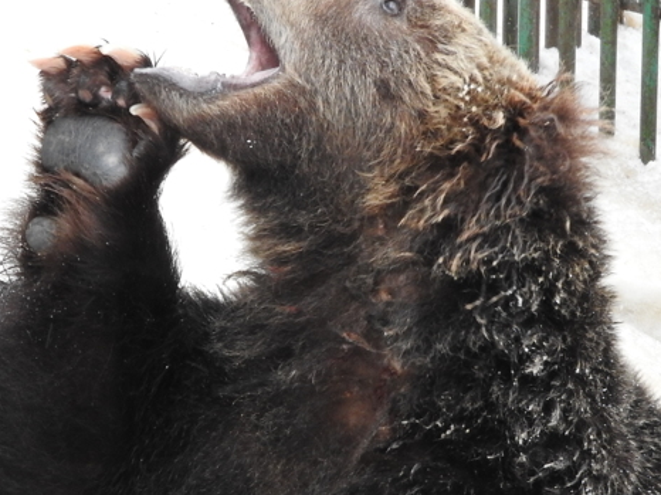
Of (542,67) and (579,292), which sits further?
(542,67)

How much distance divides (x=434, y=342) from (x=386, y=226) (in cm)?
41

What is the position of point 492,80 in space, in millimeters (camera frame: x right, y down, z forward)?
(294, -303, 6521)

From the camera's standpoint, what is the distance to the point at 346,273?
6.59 m

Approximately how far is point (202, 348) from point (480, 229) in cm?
98

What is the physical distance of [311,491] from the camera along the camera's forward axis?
21.1 ft

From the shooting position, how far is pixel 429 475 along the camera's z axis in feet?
19.6

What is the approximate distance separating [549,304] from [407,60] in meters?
0.84

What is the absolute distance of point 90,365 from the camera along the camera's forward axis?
6.64 m

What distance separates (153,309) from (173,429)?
0.75 feet

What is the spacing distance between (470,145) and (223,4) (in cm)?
821

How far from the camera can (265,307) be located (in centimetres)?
676

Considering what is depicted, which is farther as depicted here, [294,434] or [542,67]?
[542,67]

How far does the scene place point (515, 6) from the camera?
15.0 metres

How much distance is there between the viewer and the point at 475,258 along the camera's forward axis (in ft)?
19.8

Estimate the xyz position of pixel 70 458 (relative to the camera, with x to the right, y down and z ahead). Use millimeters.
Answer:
(-487, 395, 6703)

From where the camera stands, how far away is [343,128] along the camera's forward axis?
6.72 m

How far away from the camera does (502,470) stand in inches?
234

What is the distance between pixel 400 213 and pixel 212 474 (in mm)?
641

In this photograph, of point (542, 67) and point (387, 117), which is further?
point (542, 67)

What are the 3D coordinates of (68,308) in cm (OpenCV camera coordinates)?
(-49, 11, 676)
